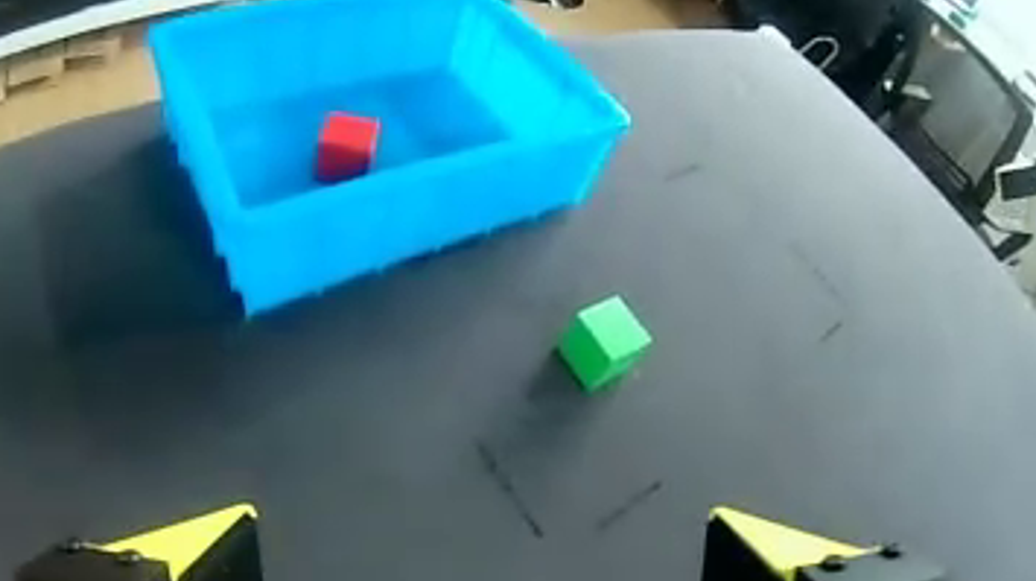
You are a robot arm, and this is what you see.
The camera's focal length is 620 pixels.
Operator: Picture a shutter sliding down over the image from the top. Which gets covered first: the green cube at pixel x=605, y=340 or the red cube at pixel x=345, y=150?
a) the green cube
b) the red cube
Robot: b
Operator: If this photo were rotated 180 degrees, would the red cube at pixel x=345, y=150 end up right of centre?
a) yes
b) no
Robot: a
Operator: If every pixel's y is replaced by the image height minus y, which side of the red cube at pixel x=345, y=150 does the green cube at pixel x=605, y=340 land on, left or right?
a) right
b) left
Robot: a
